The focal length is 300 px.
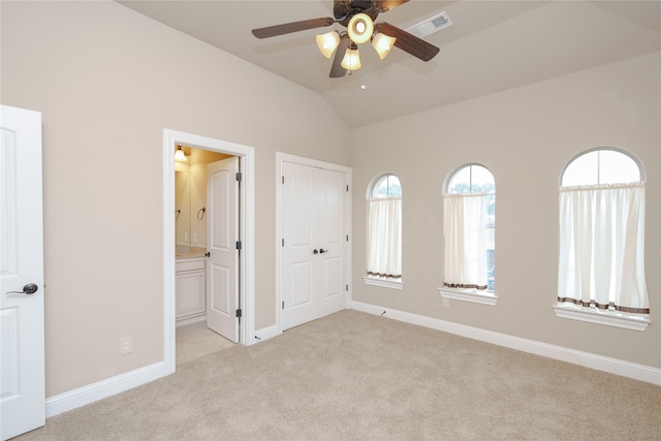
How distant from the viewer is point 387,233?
445 cm

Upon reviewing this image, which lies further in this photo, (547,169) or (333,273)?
(333,273)

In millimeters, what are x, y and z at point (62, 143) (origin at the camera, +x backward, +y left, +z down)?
(-2236, 1976, -571)

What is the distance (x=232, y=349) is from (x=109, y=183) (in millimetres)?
2032

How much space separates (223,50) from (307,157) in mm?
1543

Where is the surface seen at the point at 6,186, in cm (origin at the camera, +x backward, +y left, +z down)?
(-193, 206, -22)

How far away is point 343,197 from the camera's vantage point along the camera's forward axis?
470 centimetres

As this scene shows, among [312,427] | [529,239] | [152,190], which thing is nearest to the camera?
[312,427]

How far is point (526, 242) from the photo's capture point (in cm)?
328

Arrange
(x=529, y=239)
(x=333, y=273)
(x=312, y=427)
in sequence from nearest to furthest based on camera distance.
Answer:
(x=312, y=427) < (x=529, y=239) < (x=333, y=273)

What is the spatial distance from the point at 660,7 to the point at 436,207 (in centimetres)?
245

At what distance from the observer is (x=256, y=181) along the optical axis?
3.51m

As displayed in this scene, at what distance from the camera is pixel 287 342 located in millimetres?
3488

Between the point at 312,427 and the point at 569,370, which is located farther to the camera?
the point at 569,370

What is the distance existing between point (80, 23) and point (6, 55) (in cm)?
56

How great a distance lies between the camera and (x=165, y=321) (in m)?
2.76

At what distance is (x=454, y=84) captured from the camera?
3492mm

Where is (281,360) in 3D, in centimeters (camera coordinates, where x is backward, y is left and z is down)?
(-304, 49, 141)

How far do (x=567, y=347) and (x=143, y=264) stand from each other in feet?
13.5

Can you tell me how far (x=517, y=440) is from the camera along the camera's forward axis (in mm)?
1956

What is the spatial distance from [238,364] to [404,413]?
162 cm

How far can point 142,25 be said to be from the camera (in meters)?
2.63
